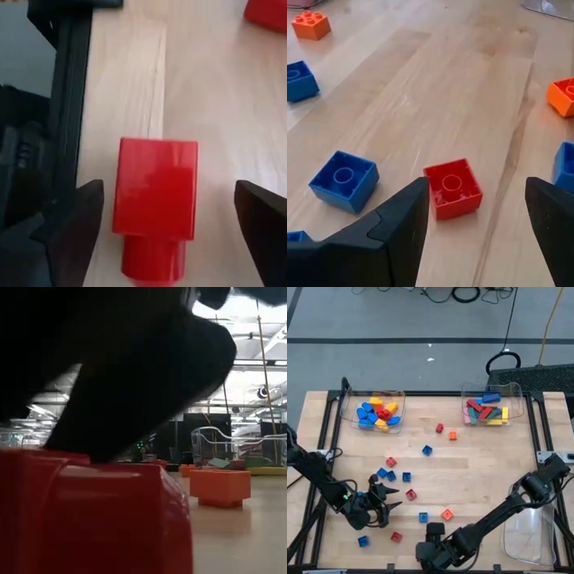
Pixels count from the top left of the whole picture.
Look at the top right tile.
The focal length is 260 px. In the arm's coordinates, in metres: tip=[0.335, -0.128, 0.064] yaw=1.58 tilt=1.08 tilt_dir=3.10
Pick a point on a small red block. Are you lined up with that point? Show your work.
Small red block: pixel (453, 189)
Going straight down, the gripper lands at: (455, 255)
Gap right in the image: about -0.003 m
Gap up in the image: about 0.041 m
Image right, in the arm's axes = (cos(yaw), sin(yaw)) = (cos(1.58), sin(1.58)) = (-0.009, 1.000)
Image up, in the arm's axes = (-sin(yaw), cos(yaw)) = (-1.000, -0.009)
Move = gap right * image right + gap up * image up = -0.003 * (-0.009, 1.000) + 0.041 * (-1.000, -0.009) = (-0.041, -0.003) m
Target = tip + move = (0.335, -0.128) + (-0.041, -0.003) = (0.294, -0.131) m
Distance to move = sqrt((-0.041)^2 + (-0.003)^2) = 0.041 m
Lined up (within 0.02 m)? 0.041 >= 0.02, so no
